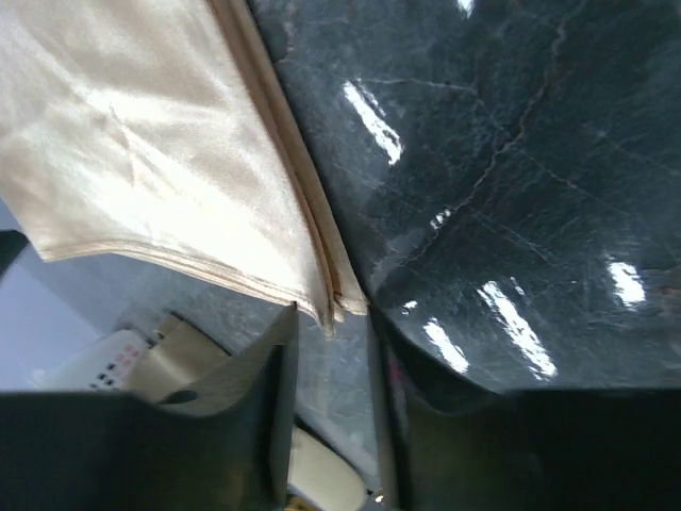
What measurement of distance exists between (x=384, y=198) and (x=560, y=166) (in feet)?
0.14

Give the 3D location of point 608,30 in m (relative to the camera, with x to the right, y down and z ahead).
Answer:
(0.039, -0.033, 0.060)

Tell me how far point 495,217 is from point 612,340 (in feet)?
0.14

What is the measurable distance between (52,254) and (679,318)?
1.011 ft

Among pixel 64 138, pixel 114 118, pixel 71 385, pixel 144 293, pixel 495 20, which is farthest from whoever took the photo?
pixel 71 385

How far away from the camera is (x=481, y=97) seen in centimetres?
7.7

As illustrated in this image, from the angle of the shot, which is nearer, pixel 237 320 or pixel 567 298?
pixel 567 298

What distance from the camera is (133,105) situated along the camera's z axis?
0.14 metres

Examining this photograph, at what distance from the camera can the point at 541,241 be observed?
0.304ft

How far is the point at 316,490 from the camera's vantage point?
38.7 centimetres

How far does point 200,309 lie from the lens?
11.05 inches

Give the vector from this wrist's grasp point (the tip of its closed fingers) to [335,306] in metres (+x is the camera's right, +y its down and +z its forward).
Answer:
(0.001, -0.002, 0.009)

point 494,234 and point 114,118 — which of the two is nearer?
point 494,234

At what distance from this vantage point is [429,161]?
93 mm

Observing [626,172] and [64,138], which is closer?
[626,172]

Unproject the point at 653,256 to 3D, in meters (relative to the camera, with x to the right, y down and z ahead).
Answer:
(0.062, 0.000, 0.080)

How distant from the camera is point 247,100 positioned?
104mm

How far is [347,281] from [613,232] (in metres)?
0.08

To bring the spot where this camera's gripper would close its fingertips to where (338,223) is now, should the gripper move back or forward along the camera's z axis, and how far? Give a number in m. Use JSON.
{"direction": "back", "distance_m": 0.021}

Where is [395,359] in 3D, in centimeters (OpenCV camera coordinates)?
(1.3, 2.3, 9.5)

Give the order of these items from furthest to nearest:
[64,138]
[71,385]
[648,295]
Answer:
[71,385], [64,138], [648,295]

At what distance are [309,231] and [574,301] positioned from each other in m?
0.07

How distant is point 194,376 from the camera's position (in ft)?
1.02

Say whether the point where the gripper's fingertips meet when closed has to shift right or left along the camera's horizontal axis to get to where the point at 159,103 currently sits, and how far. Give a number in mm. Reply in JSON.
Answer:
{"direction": "left", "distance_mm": 53}

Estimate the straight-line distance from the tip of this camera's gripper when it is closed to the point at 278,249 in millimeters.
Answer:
31

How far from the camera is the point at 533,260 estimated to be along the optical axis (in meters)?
0.10

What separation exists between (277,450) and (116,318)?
51.8 cm
